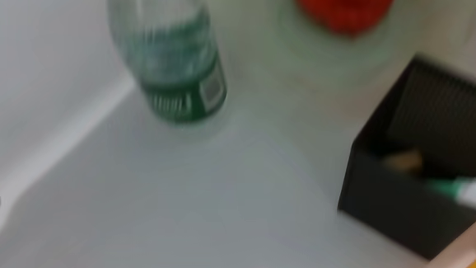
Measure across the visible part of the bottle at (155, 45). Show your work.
Physical span ≈ 5.5 cm
Edges: (121, 54), (212, 32)
Apparent span = √((212 - 121)² + (54 - 32)²) = 94 px
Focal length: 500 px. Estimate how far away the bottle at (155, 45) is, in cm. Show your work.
Depth = focal length · physical span / apparent span = 500 · 5.5 / 94 = 29.3 cm
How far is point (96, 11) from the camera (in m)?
0.44
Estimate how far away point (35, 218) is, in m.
0.36
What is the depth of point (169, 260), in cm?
34.2
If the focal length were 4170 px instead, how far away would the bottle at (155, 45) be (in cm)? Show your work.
Depth = focal length · physical span / apparent span = 4170 · 5.5 / 94 = 244.0 cm
